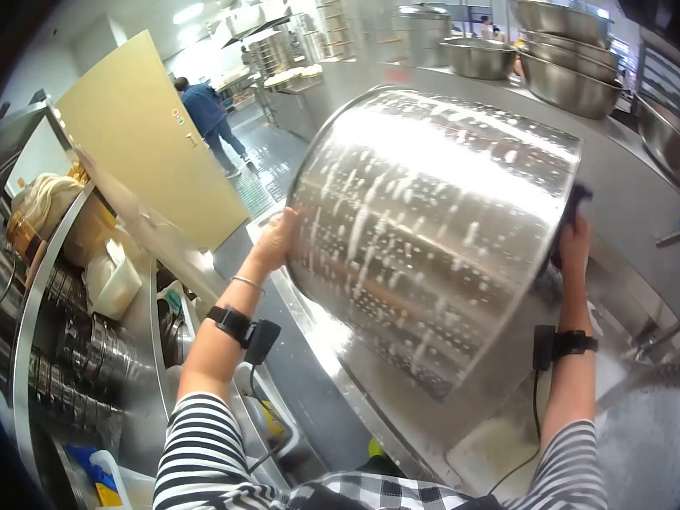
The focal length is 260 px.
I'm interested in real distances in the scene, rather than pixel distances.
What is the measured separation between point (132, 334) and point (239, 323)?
0.588m

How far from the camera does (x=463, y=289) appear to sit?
7.85 inches

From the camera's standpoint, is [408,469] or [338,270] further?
[408,469]

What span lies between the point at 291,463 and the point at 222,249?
172.6 centimetres

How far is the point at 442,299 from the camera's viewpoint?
8.43 inches

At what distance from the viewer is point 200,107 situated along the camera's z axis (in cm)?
217.3

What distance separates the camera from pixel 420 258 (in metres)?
0.228

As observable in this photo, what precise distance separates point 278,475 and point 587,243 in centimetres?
105.1

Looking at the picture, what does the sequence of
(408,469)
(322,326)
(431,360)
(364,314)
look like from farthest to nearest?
(322,326) → (408,469) → (364,314) → (431,360)

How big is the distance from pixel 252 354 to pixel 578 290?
1.632 ft

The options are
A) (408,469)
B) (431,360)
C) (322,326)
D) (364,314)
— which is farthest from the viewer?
(322,326)

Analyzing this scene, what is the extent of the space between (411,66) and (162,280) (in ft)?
4.954

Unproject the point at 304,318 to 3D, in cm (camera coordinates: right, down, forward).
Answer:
(-9.8, 17.1, 69.2)

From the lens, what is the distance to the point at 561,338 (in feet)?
0.863

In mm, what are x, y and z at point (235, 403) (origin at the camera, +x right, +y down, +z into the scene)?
(-393, 532, 782)

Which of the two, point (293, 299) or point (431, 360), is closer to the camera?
point (431, 360)

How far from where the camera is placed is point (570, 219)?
322 mm

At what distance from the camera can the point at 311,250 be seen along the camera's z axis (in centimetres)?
35.0

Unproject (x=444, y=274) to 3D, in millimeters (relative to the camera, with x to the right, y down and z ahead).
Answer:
(90, 17, 213)

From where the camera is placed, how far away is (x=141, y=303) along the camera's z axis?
0.661 meters

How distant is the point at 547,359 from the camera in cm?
26.9

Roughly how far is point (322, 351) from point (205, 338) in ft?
1.209

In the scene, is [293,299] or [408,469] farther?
[293,299]
